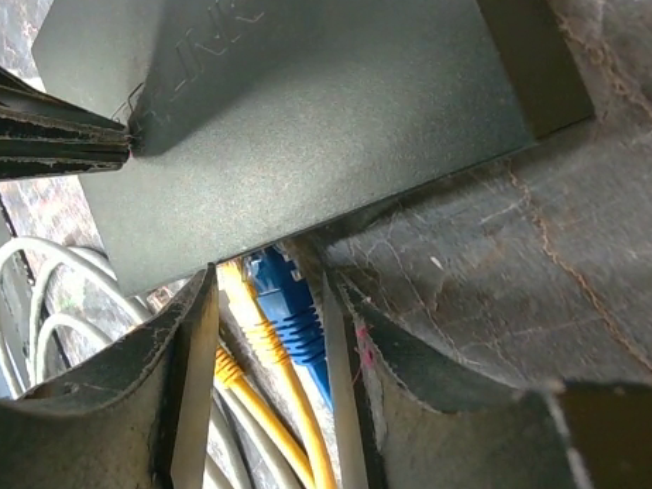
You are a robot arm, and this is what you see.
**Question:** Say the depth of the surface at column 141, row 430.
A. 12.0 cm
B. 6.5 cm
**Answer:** B

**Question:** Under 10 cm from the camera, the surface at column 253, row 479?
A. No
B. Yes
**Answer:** A

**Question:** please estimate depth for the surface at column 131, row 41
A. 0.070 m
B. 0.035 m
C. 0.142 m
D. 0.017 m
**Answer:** C

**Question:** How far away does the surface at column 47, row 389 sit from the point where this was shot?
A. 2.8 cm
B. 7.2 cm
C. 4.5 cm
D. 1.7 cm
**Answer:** B

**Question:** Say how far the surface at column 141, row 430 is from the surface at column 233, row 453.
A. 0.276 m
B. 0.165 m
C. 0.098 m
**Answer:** B

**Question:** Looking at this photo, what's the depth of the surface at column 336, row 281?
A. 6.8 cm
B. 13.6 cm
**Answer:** B

